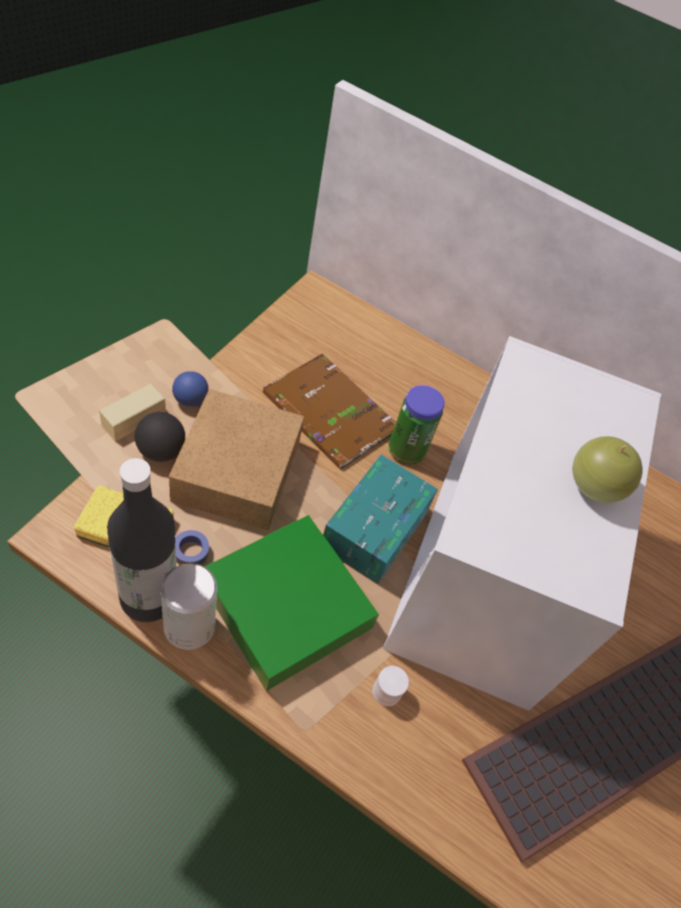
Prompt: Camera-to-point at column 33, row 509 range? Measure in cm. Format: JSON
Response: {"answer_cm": 212.8}

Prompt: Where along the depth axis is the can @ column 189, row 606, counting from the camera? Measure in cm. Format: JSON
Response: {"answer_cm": 92.4}

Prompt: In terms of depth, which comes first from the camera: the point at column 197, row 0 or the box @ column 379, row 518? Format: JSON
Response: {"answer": "box @ column 379, row 518"}

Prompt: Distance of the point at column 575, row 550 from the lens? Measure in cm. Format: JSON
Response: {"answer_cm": 86.0}

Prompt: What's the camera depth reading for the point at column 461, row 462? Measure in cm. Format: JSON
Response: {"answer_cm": 125.3}

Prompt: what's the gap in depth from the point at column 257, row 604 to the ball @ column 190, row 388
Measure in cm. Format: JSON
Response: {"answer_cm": 18.1}

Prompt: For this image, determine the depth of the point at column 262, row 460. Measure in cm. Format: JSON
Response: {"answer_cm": 112.5}

